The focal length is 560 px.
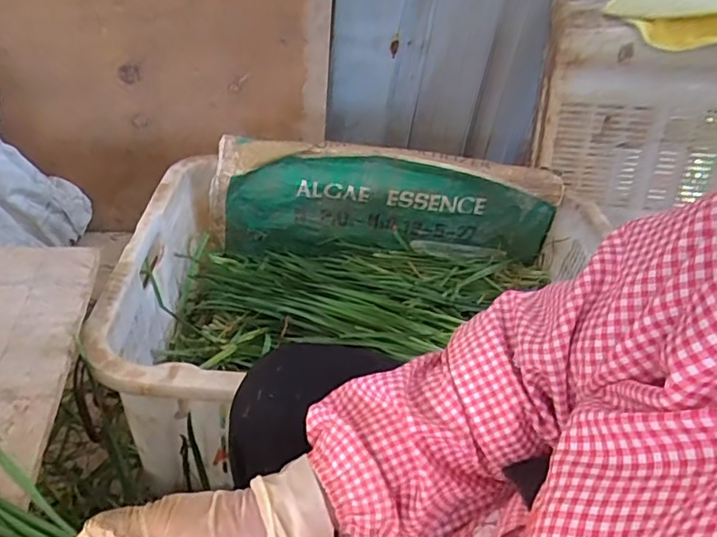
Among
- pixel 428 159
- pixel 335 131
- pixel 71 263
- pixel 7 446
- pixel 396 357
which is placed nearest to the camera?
pixel 7 446

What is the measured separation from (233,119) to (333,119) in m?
0.28

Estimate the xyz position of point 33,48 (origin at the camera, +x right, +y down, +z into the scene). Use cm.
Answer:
(-62.1, -42.1, 106.6)

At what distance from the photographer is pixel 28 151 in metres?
1.17

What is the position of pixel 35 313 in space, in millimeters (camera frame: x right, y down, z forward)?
(-313, 44, 542)

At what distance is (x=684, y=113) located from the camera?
31.51 inches

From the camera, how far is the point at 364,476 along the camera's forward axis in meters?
0.33

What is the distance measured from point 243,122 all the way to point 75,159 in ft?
1.21

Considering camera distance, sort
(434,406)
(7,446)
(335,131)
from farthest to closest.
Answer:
1. (335,131)
2. (7,446)
3. (434,406)

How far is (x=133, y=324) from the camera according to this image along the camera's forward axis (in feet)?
2.14

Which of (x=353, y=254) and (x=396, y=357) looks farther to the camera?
(x=353, y=254)

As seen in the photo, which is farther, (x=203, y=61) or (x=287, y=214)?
(x=203, y=61)

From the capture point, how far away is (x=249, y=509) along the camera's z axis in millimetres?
315

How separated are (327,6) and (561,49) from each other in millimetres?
480

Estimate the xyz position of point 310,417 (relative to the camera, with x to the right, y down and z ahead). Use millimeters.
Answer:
(-32, 98, 366)

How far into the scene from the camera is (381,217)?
939 millimetres

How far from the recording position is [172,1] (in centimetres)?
109.0

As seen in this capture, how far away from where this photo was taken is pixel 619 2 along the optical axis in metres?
0.81

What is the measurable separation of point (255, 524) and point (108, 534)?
8.8 centimetres

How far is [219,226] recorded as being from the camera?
0.91m

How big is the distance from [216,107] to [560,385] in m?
1.05

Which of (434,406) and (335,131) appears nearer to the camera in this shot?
(434,406)

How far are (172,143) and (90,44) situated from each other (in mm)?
242
